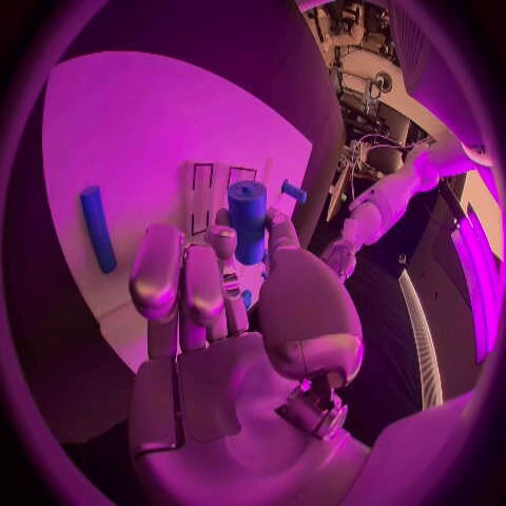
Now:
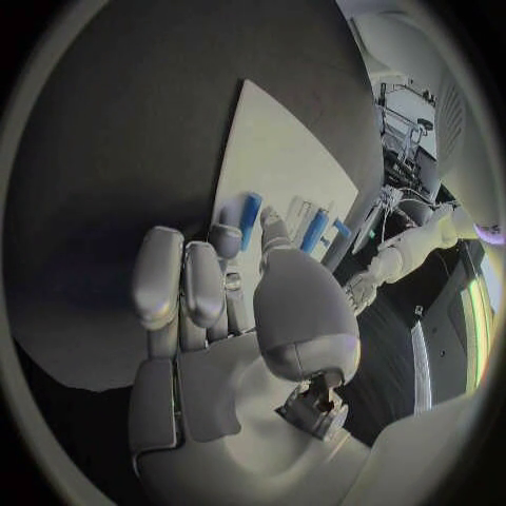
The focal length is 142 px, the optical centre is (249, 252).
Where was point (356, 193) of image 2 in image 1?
[311, 147]
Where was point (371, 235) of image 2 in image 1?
[343, 199]
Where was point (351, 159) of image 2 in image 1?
[287, 97]
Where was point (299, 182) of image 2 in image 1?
[184, 138]
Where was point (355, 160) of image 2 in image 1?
[296, 100]
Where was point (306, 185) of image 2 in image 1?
[200, 139]
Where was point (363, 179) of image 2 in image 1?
[316, 129]
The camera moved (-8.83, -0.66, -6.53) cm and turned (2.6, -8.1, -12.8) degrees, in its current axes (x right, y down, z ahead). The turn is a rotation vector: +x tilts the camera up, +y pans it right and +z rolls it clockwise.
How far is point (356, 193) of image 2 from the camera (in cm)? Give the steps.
In image 1: (311, 147)
Lens distortion: too large to triangulate
Depth by eye ≈ 32.2 cm
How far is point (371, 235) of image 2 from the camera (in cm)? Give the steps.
In image 1: (343, 199)
Lens distortion: too large to triangulate
Depth by eye ≈ 147.2 cm
